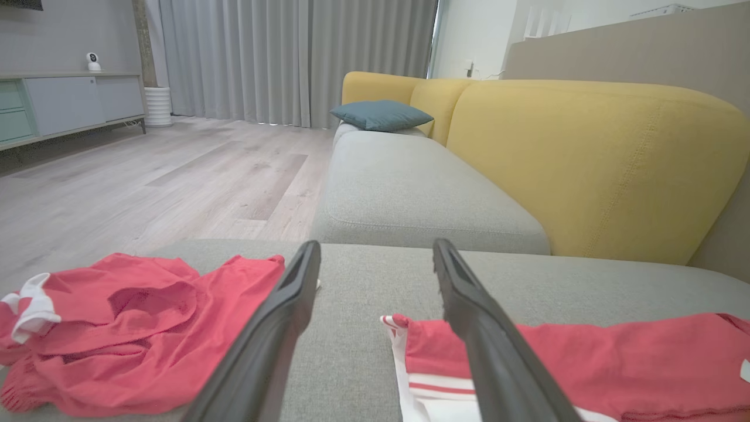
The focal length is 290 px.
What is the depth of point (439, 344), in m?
0.235
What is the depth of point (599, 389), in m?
0.227
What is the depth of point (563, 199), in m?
0.690
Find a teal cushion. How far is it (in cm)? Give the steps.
Location: (381, 113)
Edges: (334, 116), (431, 116)
Apparent size = 431 - 334 = 97 px
True size ≈ 60.3 cm
Distance from the camera = focal length · true size / apparent size = 290 · 60.3 / 97 = 180.3 cm
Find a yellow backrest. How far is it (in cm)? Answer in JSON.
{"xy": [586, 158], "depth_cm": 63.3}
